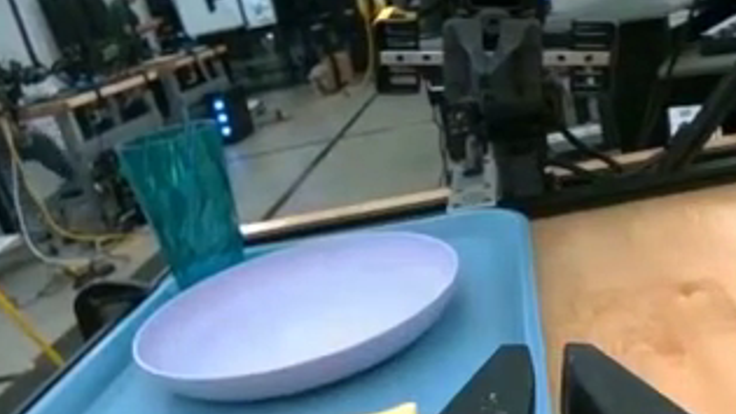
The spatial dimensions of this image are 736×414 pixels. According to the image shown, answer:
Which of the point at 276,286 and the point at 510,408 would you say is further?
the point at 276,286

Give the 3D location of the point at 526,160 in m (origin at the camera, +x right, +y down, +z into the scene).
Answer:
(0.158, -0.046, 0.737)

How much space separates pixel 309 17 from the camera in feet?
18.166

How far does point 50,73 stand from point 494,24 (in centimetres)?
470.0

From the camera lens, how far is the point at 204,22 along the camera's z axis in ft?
18.045

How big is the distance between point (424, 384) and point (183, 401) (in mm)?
180

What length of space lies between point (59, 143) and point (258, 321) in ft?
13.893

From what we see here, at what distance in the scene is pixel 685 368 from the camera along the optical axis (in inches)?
16.70

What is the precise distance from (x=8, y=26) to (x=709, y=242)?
5.271 meters

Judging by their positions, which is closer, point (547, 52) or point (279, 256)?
point (547, 52)

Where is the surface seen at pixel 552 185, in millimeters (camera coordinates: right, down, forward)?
(187, -21, 751)

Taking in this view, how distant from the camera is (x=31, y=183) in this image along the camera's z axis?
459.8 centimetres

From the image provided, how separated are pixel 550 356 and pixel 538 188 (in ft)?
0.957

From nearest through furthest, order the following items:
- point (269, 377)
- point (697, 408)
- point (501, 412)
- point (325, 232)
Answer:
point (501, 412)
point (697, 408)
point (269, 377)
point (325, 232)

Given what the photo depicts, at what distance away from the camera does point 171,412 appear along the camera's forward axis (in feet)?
1.766

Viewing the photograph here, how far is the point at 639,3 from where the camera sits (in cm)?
107.3

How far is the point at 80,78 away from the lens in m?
5.035

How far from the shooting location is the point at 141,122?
5.175 m

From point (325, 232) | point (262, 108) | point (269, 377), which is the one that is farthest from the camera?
point (262, 108)

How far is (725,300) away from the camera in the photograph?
489 millimetres

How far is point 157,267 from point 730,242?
0.526 meters

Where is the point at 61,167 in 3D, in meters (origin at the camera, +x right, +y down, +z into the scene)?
(-1.678, -0.210, 4.522)

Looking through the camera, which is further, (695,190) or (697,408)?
(695,190)
